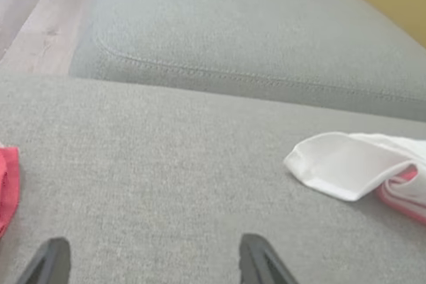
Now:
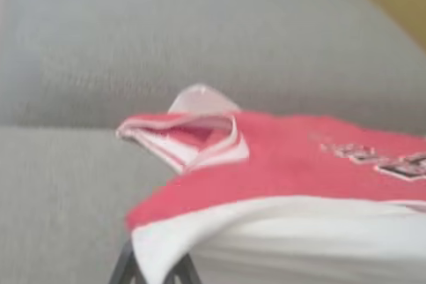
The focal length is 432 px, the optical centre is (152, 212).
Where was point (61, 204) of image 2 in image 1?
[107, 101]
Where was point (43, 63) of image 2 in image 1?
[108, 50]
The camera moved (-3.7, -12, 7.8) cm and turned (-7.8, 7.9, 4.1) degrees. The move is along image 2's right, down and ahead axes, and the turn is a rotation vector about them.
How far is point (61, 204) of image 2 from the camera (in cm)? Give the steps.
Same point in image 1: (107, 101)
Lens distortion: small
Without the rotation = (107, 101) rotated by (7.8, -7.9, -4.1) degrees = (31, 38)
Parallax in y = 38 - 204 = -166 px
Pixels from centre = 38 - 212 = -174 px
Depth = (focal length * move down - pixels from centre * move ahead) / parallax = (432 * (-12) - (-174) * 7.8) / (-166) = (-5184 - (-1357.2)) / (-166) = -3826.8 / (-166) = 23.1 cm
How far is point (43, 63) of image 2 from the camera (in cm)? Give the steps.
Same point in image 1: (108, 50)
Lens distortion: small
Without the rotation = (108, 50) rotated by (7.8, -7.9, -4.1) degrees = (27, -21)
Parallax in y = -21 - 63 = -84 px
Pixels from centre = -21 - 212 = -233 px
Depth = (focal length * move down - pixels from centre * move ahead) / parallax = (432 * (-12) - (-233) * 7.8) / (-84) = (-5184 - (-1817.4)) / (-84) = -3366.6 / (-84) = 40.1 cm
